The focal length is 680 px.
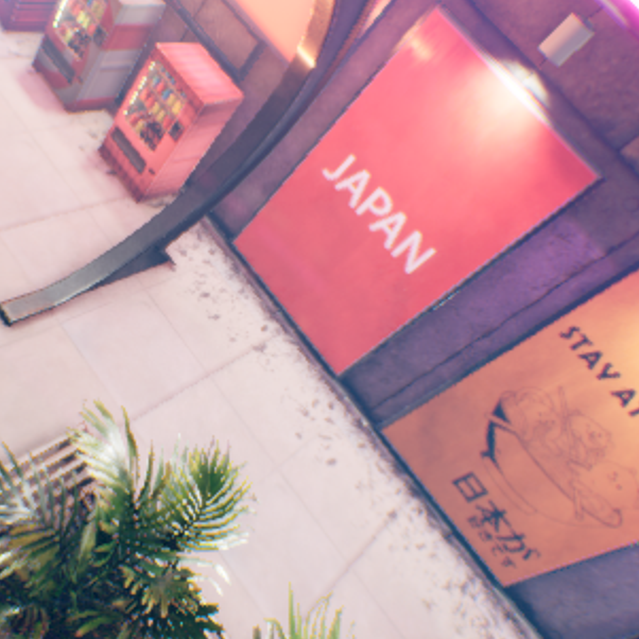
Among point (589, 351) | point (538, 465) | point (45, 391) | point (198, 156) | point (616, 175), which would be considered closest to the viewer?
point (45, 391)

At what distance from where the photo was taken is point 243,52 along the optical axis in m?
9.54

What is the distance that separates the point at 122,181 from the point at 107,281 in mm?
2207

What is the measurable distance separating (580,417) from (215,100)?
6020 millimetres

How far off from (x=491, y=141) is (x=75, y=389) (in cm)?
555

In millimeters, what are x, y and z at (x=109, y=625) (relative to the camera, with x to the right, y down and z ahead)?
(-1504, 2167, 4624)

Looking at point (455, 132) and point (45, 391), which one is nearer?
point (45, 391)

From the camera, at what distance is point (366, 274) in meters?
9.54

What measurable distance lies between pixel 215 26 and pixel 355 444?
6.36 metres

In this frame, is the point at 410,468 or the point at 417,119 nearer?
the point at 417,119

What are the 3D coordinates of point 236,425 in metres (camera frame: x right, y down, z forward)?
(-1.15, 1.39, 8.90)

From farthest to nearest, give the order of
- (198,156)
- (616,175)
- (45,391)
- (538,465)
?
(198,156) → (538,465) → (616,175) → (45,391)

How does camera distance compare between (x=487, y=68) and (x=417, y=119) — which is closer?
(x=487, y=68)

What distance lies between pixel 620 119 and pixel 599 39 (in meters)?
0.83

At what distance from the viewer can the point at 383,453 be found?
10346 mm

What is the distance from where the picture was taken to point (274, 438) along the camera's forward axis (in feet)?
30.2

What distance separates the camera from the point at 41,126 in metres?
9.65

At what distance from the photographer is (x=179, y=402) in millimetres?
8491

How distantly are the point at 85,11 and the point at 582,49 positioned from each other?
664 centimetres

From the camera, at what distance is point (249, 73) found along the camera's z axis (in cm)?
960

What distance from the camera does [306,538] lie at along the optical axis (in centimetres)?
863

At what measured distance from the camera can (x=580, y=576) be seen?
957cm

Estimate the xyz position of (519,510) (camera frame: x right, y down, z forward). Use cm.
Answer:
(247, 248, 954)
